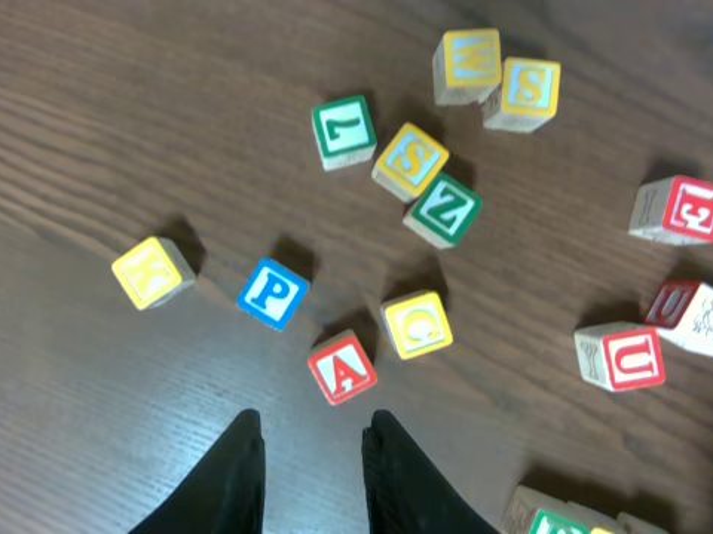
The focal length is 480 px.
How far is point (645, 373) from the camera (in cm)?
25.6
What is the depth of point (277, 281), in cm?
26.3
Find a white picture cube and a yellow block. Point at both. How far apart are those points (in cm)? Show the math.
White picture cube: at (697, 316), depth: about 25.4 cm
Yellow block: at (416, 319), depth: about 26.1 cm
Offset across the image: about 14.9 cm
Depth offset = 26.1 - 25.4 = 0.7 cm
Straight-line distance = sqrt(offset across the image^2 + depth offset^2) = sqrt(14.9^2 + 0.7^2) = 14.9 cm
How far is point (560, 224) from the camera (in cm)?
28.9
